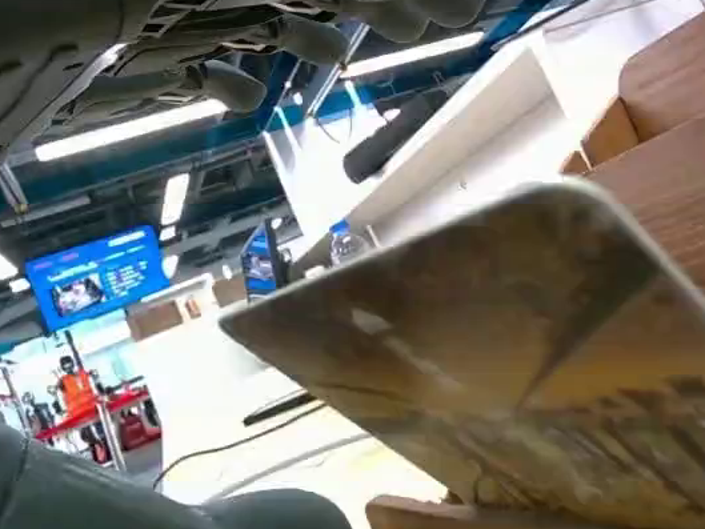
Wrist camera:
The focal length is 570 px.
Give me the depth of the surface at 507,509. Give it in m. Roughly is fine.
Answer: 0.08
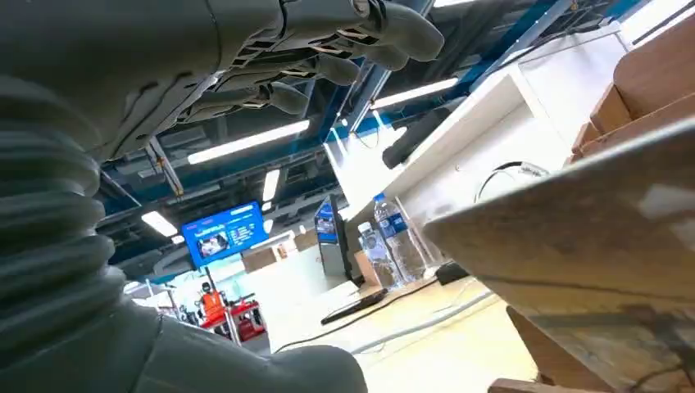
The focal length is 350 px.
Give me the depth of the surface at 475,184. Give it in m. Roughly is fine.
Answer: 0.79
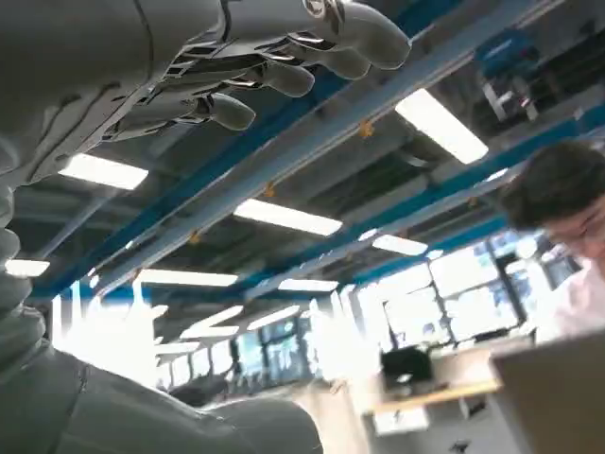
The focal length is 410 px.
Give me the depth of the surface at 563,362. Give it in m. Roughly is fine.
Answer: 0.28
